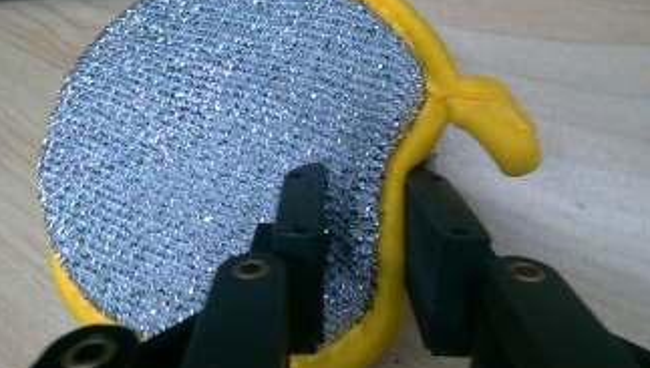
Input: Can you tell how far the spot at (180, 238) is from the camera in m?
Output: 0.106
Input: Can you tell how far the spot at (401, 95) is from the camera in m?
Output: 0.100
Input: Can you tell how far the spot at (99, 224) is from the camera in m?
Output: 0.119
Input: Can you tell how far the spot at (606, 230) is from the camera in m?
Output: 0.115
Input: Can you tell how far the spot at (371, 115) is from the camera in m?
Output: 0.099
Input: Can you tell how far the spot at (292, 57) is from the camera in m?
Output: 0.123
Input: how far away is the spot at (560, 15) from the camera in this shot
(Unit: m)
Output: 0.131
